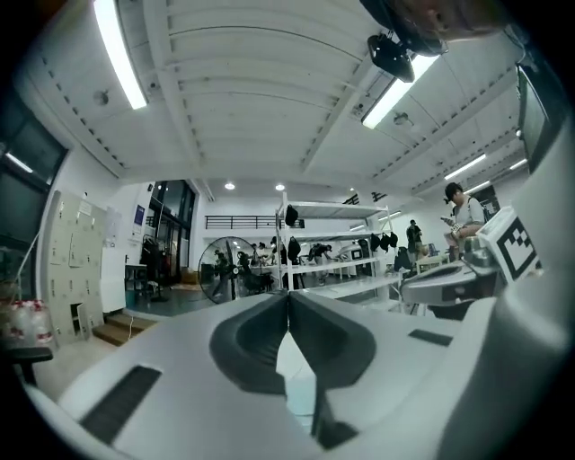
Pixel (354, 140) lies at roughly 1.89 metres from the camera.
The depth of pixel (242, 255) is 1.53 metres.
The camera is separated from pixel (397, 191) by 3.29 metres.
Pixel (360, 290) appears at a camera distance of 1.64 metres.
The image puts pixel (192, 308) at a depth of 2.00 metres.
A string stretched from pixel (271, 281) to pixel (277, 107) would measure 3.09 metres.
